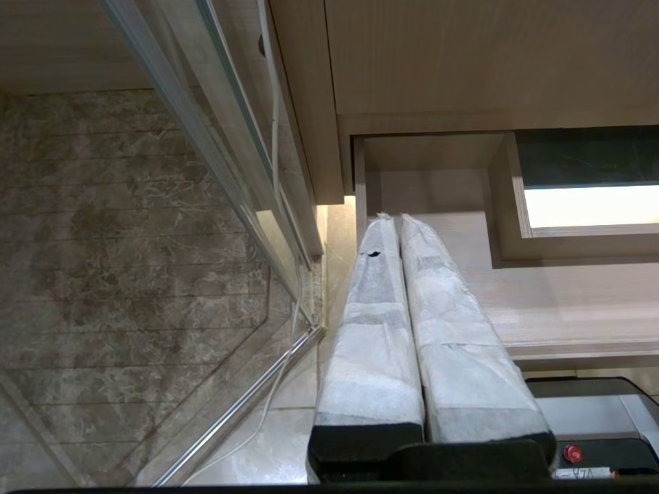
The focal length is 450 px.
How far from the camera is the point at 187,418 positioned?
952mm

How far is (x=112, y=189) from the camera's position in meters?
1.18

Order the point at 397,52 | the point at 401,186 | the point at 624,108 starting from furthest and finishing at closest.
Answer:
the point at 401,186
the point at 624,108
the point at 397,52

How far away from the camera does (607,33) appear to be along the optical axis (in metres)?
0.52

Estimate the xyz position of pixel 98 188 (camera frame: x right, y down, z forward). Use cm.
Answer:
(-59.6, -14.8, 117.9)

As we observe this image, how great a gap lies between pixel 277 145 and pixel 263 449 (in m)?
0.65

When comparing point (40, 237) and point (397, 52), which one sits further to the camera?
point (40, 237)

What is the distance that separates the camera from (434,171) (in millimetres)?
880

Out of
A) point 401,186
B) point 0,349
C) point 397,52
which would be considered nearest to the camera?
point 397,52

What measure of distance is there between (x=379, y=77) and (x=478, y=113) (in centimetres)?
17.7

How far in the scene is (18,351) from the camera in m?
1.04

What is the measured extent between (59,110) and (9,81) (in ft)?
0.45

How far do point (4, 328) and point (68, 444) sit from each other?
0.32m

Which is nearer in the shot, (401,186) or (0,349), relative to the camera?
(401,186)

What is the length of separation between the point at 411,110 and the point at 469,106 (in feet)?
0.28

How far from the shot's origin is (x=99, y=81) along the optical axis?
1.26m

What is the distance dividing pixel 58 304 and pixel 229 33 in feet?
2.93

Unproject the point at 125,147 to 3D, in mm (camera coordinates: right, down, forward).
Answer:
(-543, -261, 1216)

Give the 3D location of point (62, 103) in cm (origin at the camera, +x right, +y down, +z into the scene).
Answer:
(-74.2, -39.8, 128.2)

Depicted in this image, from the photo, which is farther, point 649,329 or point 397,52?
point 649,329

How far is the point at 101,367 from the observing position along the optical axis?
1005mm

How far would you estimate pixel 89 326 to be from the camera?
3.415 feet

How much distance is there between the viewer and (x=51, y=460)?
0.95 meters
